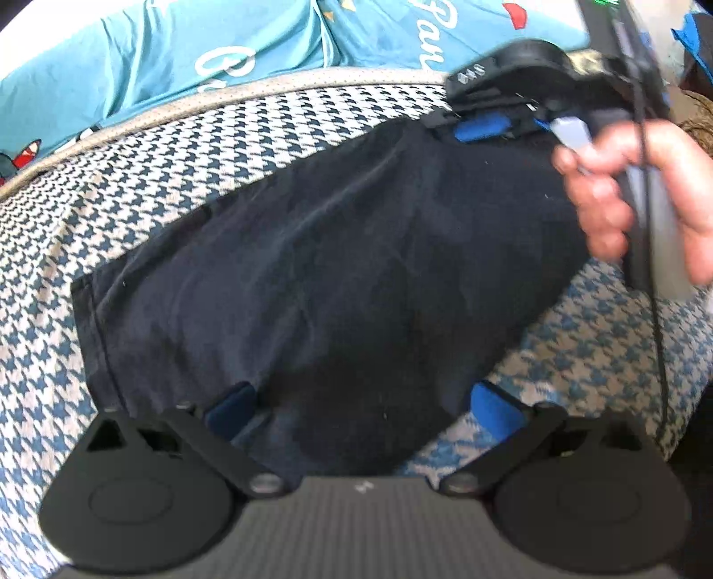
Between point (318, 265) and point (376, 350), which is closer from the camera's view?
point (376, 350)

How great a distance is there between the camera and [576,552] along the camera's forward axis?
34 mm

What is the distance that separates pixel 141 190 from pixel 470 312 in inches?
11.22

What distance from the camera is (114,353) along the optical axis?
0.501 feet

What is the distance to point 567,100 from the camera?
0.501ft

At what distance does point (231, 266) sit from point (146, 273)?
0.06 m

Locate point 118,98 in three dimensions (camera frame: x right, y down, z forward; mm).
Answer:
(-314, -266, 271)

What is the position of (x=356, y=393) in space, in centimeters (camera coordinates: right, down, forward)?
(-0.3, 4.2, 15.7)

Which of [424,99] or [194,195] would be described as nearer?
[194,195]

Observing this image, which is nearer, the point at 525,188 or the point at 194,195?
the point at 194,195

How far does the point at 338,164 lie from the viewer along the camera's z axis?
0.788ft

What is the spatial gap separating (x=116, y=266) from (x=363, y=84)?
0.36 metres

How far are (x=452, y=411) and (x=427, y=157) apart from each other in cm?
20.4

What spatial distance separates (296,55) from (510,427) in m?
0.45

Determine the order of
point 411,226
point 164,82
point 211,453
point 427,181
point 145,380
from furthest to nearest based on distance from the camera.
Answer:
point 164,82 → point 427,181 → point 411,226 → point 145,380 → point 211,453

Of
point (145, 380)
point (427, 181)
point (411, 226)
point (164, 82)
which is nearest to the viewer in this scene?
point (145, 380)

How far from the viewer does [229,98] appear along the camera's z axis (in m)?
0.31

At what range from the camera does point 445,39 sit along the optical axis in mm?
362

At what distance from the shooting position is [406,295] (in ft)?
0.63

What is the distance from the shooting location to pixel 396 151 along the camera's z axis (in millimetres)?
255

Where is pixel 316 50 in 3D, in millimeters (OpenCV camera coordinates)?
(-61, -331, 332)

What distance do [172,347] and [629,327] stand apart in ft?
1.04

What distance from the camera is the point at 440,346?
0.18 meters
